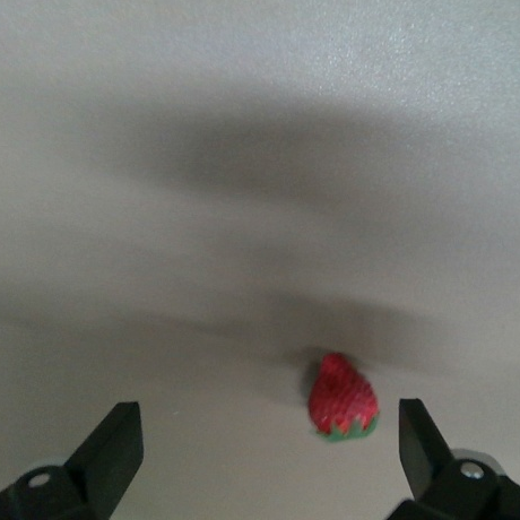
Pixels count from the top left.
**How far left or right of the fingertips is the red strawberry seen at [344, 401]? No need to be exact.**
I'd say 3 cm right.

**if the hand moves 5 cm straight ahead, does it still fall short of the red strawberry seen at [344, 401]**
Nope.

